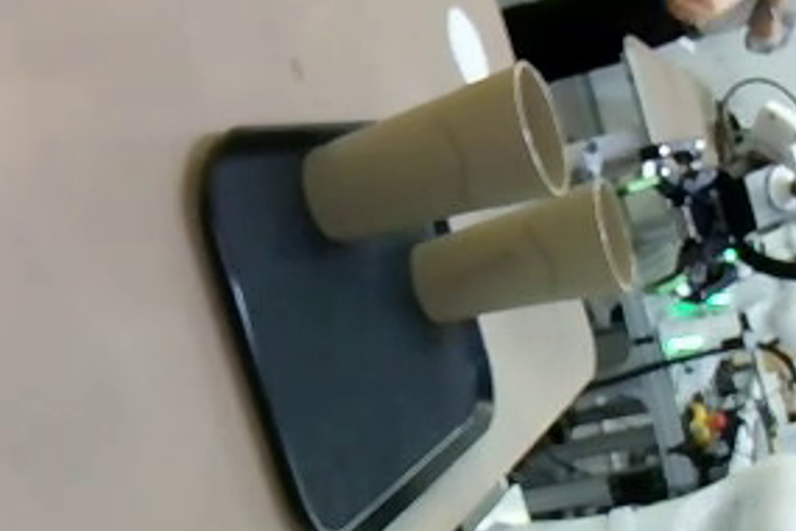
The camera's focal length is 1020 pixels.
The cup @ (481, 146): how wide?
7.2 cm.
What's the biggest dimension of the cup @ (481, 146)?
17.1 cm.
